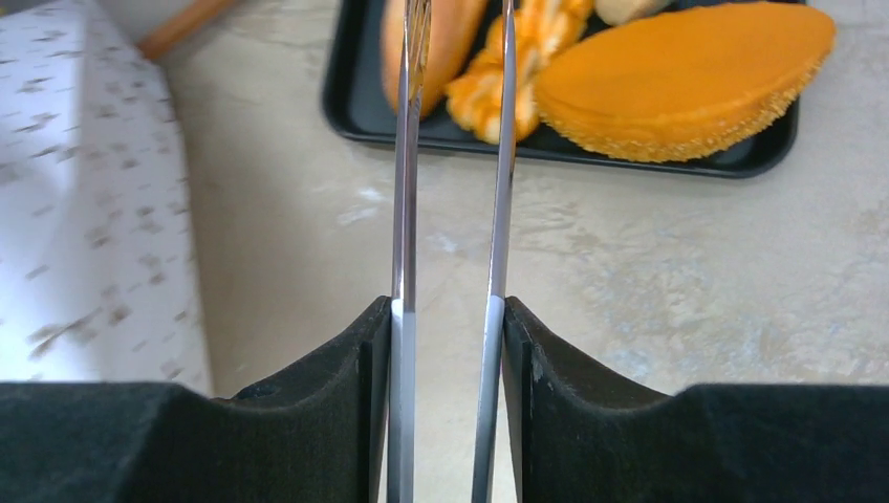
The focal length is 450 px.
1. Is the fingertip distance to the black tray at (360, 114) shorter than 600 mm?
Yep.
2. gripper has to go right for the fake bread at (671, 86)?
Yep.
